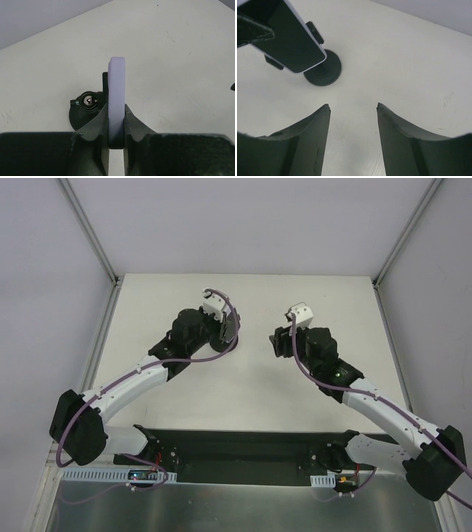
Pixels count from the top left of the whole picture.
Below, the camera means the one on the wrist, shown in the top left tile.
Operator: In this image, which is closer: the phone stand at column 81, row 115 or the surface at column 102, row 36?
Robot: That would be the phone stand at column 81, row 115.
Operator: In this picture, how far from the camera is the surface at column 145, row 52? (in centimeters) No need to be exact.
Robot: Depth: 45 cm.
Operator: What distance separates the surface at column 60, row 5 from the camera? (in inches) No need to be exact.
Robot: Approximately 19 in.
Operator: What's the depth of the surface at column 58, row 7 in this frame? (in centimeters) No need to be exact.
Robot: The depth is 47 cm.
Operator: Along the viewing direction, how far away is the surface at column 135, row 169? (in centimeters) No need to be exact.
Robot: The camera is 6 cm from the surface at column 135, row 169.
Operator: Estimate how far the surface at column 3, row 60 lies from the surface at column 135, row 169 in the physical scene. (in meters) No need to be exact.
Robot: About 0.53 m, straight-line.
